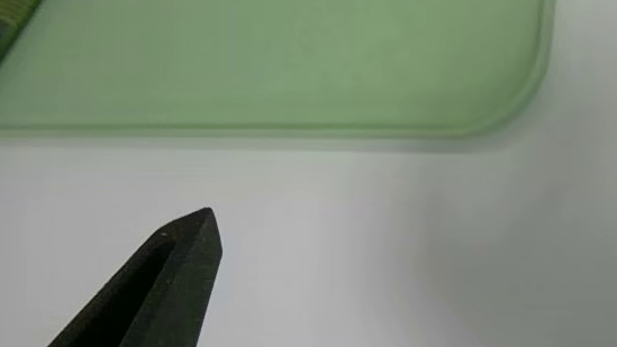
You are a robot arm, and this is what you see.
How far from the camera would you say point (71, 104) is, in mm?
Around 407 mm.
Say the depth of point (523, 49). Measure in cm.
Point (523, 49) sits about 27.5 cm away.
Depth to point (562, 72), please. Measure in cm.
Around 26.6 cm.
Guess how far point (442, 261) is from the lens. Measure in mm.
Around 277 mm.
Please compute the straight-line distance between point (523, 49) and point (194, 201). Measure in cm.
Roughly 16.5 cm in a straight line.
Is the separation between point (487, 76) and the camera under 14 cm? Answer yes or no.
No
